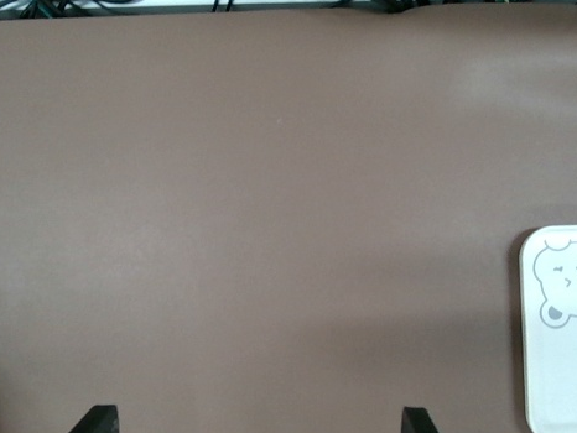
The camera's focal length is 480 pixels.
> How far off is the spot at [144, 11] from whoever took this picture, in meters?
0.520
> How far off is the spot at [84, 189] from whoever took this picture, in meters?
0.483
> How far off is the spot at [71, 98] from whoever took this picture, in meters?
0.491
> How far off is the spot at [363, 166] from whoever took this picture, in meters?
0.492
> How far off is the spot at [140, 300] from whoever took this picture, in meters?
0.473
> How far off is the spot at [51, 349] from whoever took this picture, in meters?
0.466
